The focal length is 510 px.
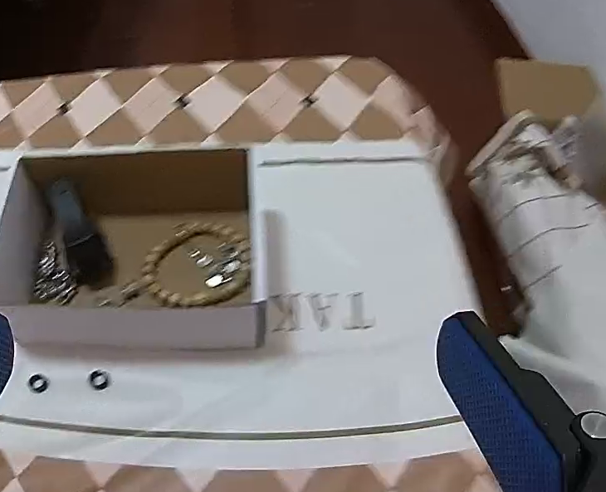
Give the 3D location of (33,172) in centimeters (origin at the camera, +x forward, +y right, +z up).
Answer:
(34.3, -20.1, 5.1)

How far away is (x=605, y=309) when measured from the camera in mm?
648

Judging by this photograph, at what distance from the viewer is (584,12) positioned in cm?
89.1

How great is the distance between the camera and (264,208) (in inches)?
16.18

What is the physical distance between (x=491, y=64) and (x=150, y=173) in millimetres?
1172

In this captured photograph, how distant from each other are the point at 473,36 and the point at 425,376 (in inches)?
49.01

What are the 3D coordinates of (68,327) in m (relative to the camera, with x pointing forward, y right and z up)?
(0.302, -0.148, -0.056)

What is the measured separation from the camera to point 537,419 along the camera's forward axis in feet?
0.260

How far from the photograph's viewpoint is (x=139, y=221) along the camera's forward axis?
39.5 cm

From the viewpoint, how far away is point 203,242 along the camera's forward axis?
388mm

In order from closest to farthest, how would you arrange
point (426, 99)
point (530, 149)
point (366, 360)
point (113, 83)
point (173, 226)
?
point (366, 360) < point (173, 226) < point (113, 83) < point (530, 149) < point (426, 99)

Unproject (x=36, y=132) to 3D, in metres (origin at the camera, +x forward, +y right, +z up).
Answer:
(0.437, -0.256, 0.105)

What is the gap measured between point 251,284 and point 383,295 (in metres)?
0.098

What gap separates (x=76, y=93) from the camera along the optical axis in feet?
1.532

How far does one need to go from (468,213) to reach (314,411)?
739 millimetres

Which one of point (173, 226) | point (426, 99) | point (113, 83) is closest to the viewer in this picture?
point (173, 226)

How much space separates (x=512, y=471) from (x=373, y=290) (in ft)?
0.971

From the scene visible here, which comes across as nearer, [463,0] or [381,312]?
[381,312]

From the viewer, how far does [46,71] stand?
112.5 cm

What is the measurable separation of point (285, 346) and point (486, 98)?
1044mm

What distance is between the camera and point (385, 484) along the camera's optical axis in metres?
0.306

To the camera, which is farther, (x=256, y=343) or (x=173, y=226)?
(x=173, y=226)
